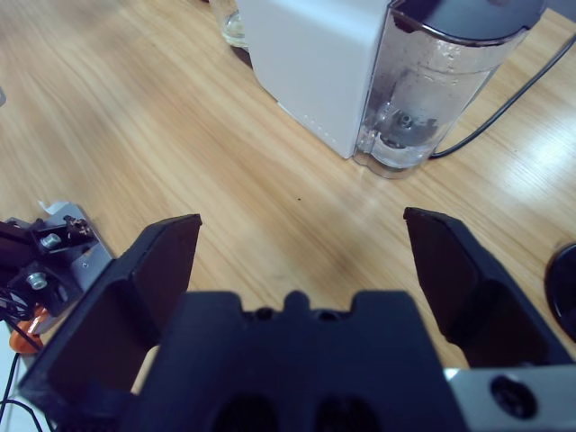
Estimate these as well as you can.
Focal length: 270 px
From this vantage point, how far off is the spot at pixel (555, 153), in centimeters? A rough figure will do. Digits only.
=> 30
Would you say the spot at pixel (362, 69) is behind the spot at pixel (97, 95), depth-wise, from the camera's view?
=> Nope.
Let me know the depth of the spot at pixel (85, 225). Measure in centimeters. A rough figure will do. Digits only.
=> 29
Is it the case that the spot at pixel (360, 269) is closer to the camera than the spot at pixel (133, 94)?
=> Yep.
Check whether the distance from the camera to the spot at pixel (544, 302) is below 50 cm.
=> Yep.
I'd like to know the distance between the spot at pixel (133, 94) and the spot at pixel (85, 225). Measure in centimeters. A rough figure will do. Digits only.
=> 20
